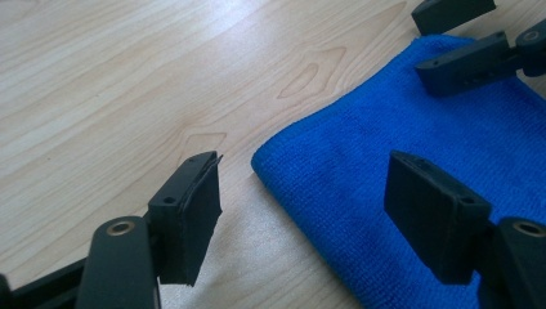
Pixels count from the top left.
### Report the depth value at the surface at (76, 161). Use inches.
5.6 inches

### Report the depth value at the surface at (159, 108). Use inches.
6.2 inches

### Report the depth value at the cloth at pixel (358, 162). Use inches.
5.2 inches

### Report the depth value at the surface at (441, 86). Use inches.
5.8 inches

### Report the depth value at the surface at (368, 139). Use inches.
5.6 inches

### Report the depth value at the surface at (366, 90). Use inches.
6.1 inches

